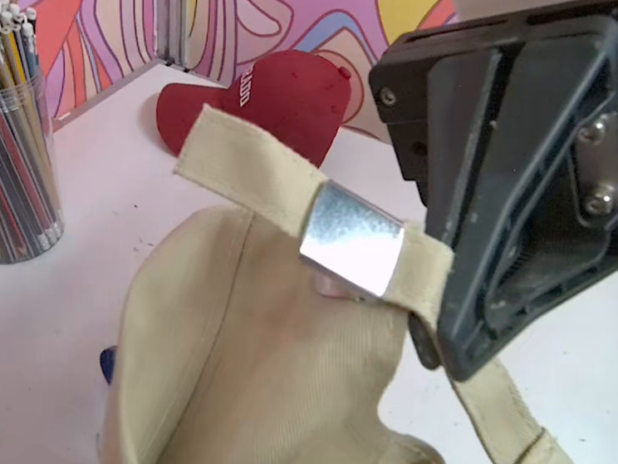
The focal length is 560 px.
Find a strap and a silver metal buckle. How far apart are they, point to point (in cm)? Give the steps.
Strap: pixel (239, 164), depth ≈ 11.7 cm
Silver metal buckle: pixel (350, 247), depth ≈ 12.0 cm
Offset in the image plane ≈ 2.9 cm
Depth offset = 12.0 - 11.7 = 0.3 cm
Straight-line distance = √(offset in the image plane² + depth offset²) = √(2.9² + 0.3²) = 2.9 cm
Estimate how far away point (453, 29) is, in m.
0.179
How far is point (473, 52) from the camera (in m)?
0.159
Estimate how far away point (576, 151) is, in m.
0.150
